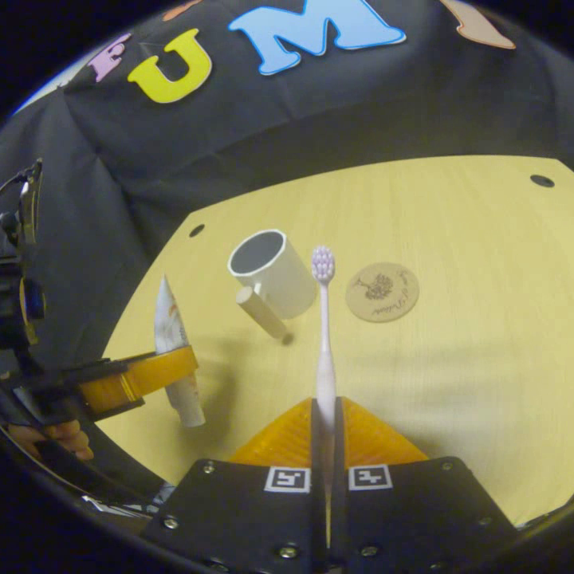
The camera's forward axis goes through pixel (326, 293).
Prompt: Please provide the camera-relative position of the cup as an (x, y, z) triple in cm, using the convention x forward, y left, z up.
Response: (26.3, 6.2, 3.4)

